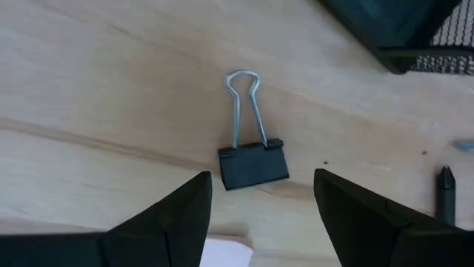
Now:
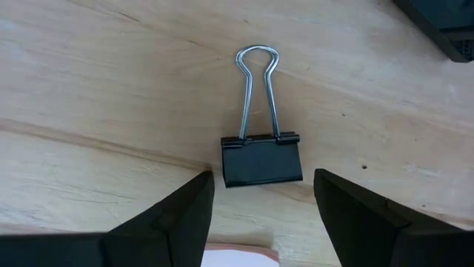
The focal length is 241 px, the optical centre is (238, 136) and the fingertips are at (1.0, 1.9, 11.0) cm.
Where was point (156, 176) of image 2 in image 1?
[144, 171]
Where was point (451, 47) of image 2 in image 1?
[390, 62]
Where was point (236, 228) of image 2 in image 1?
[215, 219]
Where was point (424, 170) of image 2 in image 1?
[376, 165]
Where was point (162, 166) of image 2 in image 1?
[149, 162]
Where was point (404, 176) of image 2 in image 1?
[360, 170]
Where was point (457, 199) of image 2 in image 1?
[404, 188]
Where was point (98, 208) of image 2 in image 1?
[87, 202]
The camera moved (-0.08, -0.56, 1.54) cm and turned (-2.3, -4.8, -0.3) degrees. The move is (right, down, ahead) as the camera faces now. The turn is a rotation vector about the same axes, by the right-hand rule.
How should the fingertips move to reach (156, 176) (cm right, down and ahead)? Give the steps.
In image 1: (144, 171)
Lens distortion: small
With the camera's turn undone = (144, 171) rotated by (2.3, 4.8, 0.3) degrees = (167, 160)
Shift in y = 160 - 176 = -16 px
Pixels from centre = 160 - 136 = 24 px
Depth = (focal length * move down - pixels from centre * move ahead) / shift = (241 * (-0.56) - 24 * 1.54) / (-16) = (-134.96 - 36.96) / (-16) = -171.92 / (-16) = 10.7 cm
Right of the camera = (x - centre x) * depth / focal length = (156 - 238) * 10.7 / 241 = -3.6 cm
Down from the camera = (y - centre y) * depth / focal length = (176 - 136) * 10.7 / 241 = 1.8 cm
From the fingertips = (right, down, depth) - fingertips = (-3.6, 1.8, 10.7) - (1.0, 1.9, 11.0) = (-4.6, -0.1, -0.3) cm
Would the fingertips close on that exact spot? maybe
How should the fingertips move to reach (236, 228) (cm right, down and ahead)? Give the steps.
In image 1: (215, 219)
Lens distortion: small
With the camera's turn undone = (215, 219) rotated by (2.3, 4.8, 0.3) degrees = (235, 208)
Shift in y = 208 - 228 = -20 px
Pixels from centre = 208 - 136 = 72 px
Depth = (focal length * move down - pixels from centre * move ahead) / shift = (241 * (-0.56) - 72 * 1.54) / (-20) = (-134.96 - 110.88) / (-20) = -245.84 / (-20) = 12.3 cm
Right of the camera = (x - centre x) * depth / focal length = (236 - 238) * 12.3 / 241 = -0.1 cm
Down from the camera = (y - centre y) * depth / focal length = (228 - 136) * 12.3 / 241 = 4.7 cm
From the fingertips = (right, down, depth) - fingertips = (-0.1, 4.7, 12.3) - (1.0, 1.9, 11.0) = (-1.1, 2.8, 1.3) cm
Would the fingertips close on that exact spot? no
